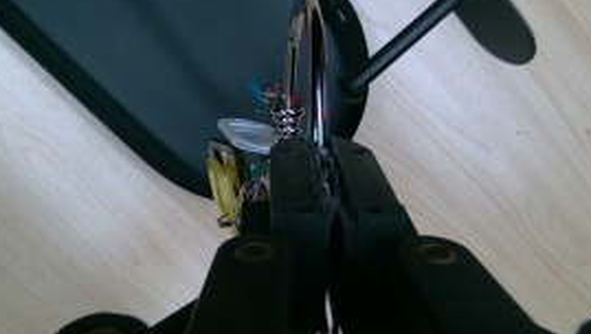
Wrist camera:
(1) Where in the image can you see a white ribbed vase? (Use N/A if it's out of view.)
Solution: N/A
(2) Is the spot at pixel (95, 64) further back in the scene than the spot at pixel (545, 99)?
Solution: no
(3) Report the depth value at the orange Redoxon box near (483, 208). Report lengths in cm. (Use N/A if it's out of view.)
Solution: N/A
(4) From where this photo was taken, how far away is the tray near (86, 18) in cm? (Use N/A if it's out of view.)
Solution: 28.8
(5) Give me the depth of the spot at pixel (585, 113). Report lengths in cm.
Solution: 34.7
